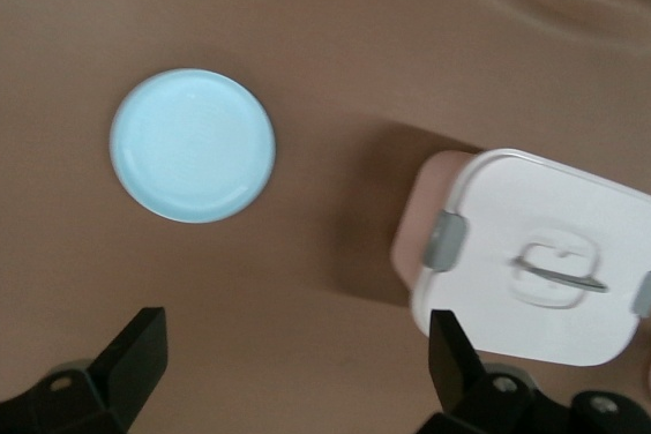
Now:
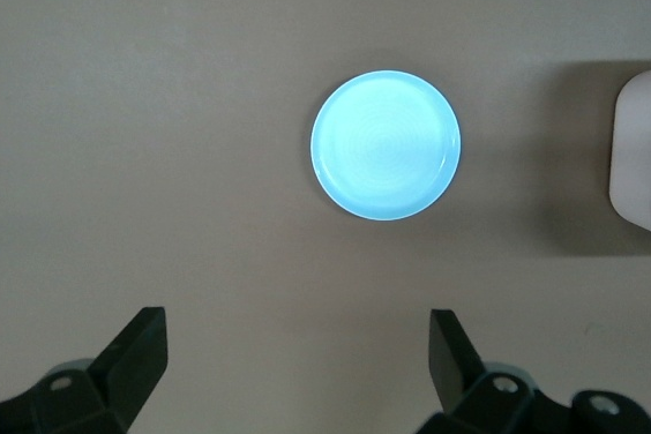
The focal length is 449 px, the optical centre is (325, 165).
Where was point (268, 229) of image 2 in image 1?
[46, 197]
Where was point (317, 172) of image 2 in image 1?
[118, 154]
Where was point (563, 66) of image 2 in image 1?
[387, 122]
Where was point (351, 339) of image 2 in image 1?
[111, 330]
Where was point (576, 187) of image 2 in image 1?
[368, 234]
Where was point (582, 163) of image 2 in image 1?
[379, 214]
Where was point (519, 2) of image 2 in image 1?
[365, 51]
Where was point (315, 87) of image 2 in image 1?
[140, 65]
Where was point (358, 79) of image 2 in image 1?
[184, 72]
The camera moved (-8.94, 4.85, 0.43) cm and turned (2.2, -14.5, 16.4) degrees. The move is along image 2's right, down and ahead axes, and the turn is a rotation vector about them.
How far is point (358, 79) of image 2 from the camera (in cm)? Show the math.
Same point in image 1: (184, 72)
Lens distortion: small
Corrected for the turn = (184, 72) rotated by (-2.2, 14.5, -16.4) degrees = (284, 119)
Shift in x = 284 - 358 = -74 px
Pixels from centre = 284 - 325 = -41 px
Depth = (focal length * move right - pixels from centre * move ahead) / shift = (449 * (-8.94) - (-41) * 0.43) / (-74) = (-4014.06 - (-17.63)) / (-74) = -3996.43 / (-74) = 54.0 cm
